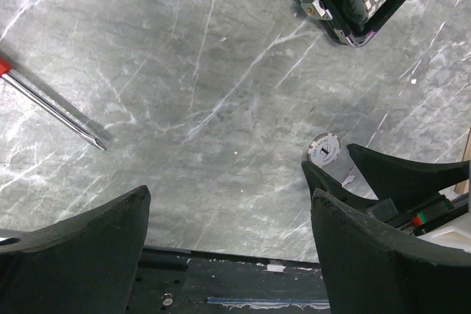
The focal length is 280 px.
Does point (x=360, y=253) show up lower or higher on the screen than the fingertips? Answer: lower
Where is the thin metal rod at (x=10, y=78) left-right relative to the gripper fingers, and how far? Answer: 138 mm to the left
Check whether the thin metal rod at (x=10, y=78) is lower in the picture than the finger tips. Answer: no
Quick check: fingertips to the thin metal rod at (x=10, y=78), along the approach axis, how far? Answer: 65 mm
